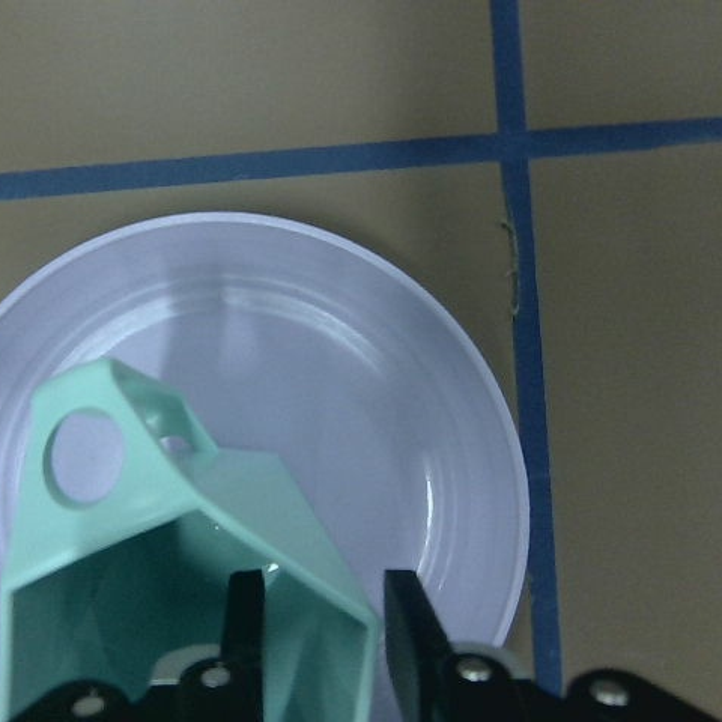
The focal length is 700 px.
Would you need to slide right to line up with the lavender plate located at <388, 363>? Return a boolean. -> true
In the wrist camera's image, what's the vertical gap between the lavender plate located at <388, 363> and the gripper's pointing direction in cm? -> up 4.8 cm
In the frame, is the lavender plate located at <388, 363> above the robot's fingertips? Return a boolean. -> true
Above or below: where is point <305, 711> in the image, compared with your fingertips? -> below
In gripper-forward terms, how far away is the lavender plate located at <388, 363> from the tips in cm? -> approx. 8.6 cm
